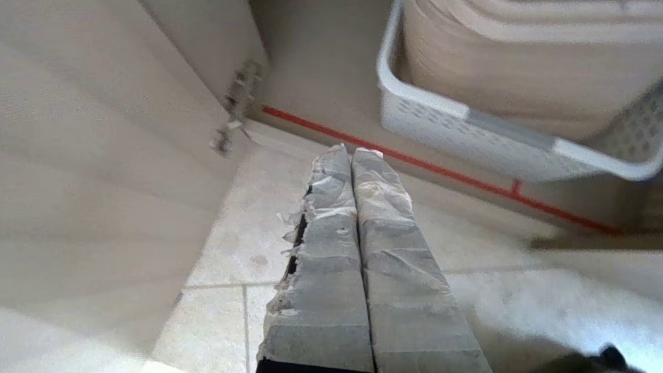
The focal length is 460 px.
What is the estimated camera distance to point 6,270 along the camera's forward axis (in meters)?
0.26

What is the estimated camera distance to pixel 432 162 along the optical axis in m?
0.58

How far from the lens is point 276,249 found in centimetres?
66.0

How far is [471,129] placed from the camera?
1.525ft

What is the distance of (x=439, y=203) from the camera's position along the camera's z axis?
589 millimetres

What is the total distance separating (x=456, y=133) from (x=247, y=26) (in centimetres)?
24.7

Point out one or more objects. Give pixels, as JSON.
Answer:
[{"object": "white basket", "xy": [494, 137]}]

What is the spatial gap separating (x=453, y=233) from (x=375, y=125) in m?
0.20

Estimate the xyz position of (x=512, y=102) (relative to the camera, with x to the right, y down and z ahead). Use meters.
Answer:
(0.162, -0.076, 0.419)

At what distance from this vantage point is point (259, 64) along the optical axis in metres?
0.55

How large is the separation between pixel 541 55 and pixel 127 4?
0.28 metres

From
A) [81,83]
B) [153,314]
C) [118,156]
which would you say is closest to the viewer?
[81,83]

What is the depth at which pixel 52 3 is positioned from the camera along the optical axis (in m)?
0.21

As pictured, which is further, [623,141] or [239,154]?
[239,154]

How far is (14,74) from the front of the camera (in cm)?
20.8

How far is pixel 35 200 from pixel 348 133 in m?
0.40

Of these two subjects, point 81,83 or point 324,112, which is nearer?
point 81,83

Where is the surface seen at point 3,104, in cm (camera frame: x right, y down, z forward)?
(-15.5, -3.9, 20.9)
